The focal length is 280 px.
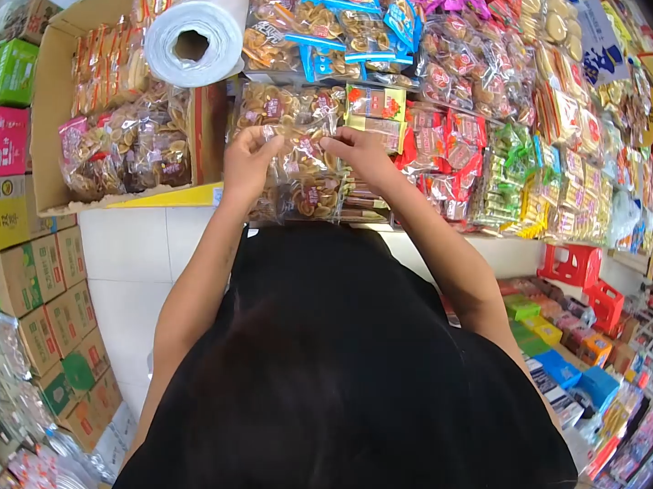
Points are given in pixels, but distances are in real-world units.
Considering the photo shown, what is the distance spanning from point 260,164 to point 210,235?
0.111 meters

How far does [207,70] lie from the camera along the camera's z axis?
0.641 feet

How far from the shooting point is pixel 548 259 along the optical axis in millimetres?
1604

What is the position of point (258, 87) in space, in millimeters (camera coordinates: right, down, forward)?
(-104, -260, 398)

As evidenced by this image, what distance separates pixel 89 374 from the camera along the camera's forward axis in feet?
3.683

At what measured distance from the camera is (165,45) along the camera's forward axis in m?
0.161

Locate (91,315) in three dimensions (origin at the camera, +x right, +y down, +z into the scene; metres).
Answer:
(-1.451, 0.439, 1.245)

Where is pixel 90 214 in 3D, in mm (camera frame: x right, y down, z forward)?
(-1335, -189, 1169)

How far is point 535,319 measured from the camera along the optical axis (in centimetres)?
116.3

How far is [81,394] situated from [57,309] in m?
0.601

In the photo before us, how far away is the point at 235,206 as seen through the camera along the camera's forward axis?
1.082ft

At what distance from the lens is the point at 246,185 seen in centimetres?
33.4

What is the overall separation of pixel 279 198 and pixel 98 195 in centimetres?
35.5

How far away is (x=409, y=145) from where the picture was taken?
45.6 cm

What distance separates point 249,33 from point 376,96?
0.743 feet

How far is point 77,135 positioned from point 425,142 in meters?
0.686

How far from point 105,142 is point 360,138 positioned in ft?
1.458

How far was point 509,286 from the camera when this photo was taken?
1.538 m
